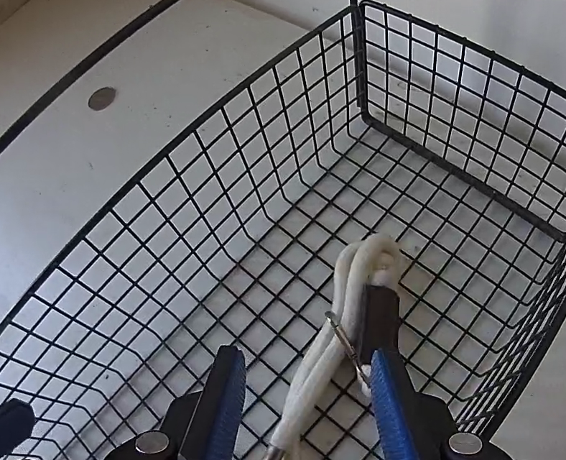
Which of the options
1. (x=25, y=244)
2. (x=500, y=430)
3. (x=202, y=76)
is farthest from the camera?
(x=202, y=76)

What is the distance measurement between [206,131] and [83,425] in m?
0.200

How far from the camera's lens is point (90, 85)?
0.336 meters

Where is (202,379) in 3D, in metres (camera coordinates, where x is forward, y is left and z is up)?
(0.216, 0.042, -0.076)

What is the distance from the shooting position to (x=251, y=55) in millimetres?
319

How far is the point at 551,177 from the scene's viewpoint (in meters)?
0.235

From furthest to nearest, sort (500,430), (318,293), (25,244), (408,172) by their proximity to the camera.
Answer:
(25,244), (408,172), (318,293), (500,430)

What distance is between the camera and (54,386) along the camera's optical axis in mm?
224

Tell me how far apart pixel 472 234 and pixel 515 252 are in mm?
27

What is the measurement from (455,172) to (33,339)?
0.277 metres

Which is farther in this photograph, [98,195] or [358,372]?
[98,195]

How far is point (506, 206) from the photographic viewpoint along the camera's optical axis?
0.232 meters

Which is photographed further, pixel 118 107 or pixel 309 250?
pixel 118 107

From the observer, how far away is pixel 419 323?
8.31 inches

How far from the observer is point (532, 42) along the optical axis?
0.200 metres

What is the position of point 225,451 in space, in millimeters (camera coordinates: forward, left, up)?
(85, 13, -46)

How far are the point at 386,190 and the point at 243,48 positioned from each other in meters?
0.166

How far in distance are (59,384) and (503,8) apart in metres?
0.327

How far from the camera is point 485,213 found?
0.764ft

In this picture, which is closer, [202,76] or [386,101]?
[386,101]

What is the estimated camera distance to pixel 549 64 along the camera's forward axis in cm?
20.1

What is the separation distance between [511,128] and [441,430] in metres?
0.234

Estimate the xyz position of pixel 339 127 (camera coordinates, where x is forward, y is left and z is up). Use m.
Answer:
(0.274, -0.035, 0.065)
